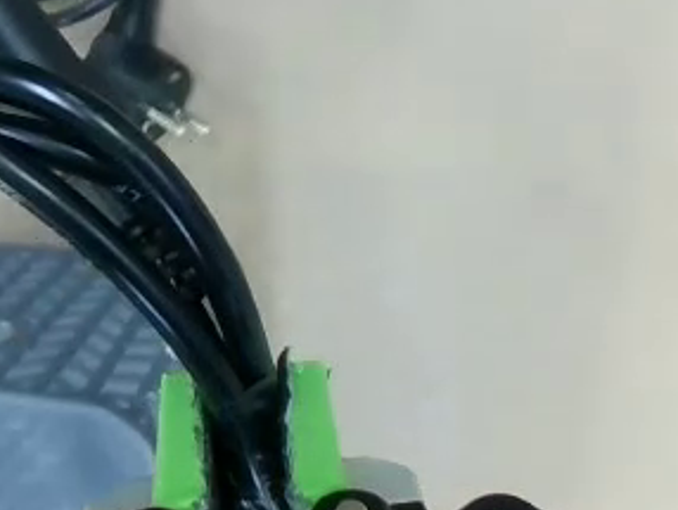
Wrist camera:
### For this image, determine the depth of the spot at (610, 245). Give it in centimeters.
33.9

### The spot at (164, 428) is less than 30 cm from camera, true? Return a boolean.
True

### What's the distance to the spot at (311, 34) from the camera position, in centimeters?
31.7

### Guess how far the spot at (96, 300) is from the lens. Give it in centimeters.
32.2

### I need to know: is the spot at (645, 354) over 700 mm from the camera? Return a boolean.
False

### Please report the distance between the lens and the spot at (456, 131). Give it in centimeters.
32.7

